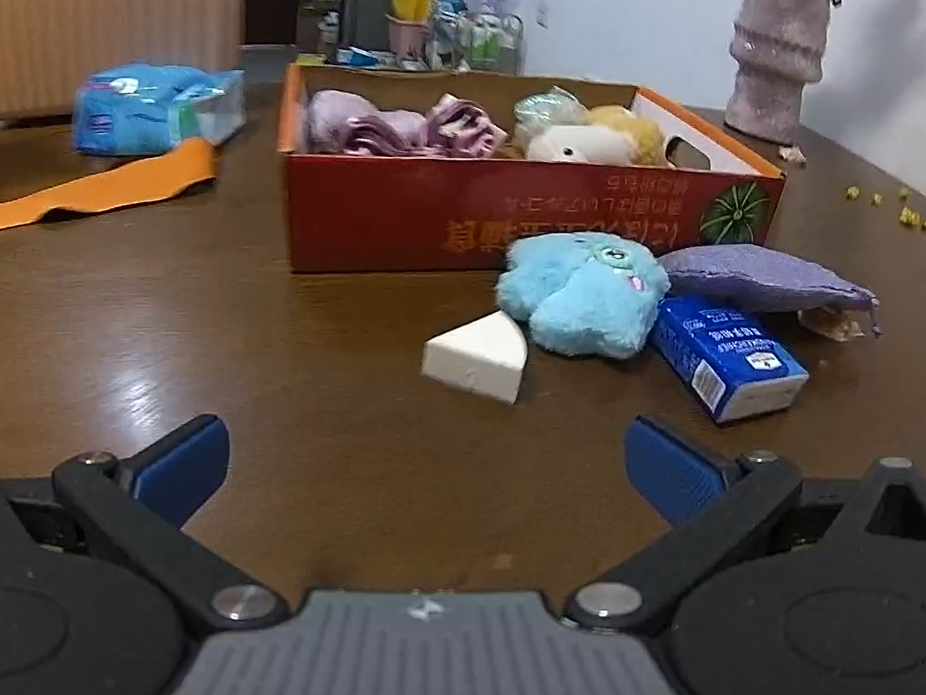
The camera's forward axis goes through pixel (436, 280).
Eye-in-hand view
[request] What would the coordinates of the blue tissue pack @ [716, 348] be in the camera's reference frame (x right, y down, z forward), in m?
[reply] 0.135, 0.038, 0.271
